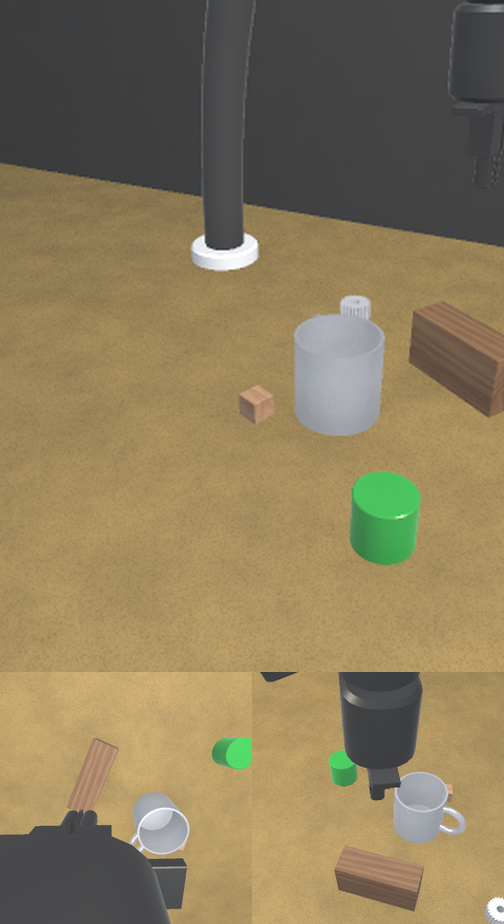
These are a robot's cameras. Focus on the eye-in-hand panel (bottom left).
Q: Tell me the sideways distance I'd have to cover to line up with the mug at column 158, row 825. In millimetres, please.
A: That's 108 mm right.
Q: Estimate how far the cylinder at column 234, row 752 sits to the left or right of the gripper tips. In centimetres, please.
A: Best guess: 20.1 cm right.
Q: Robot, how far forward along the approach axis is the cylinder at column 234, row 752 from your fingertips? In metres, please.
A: Approx. 0.151 m.
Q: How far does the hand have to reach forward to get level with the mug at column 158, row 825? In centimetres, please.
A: Estimated 18.9 cm.
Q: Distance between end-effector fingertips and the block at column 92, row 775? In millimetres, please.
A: It's 137 mm.
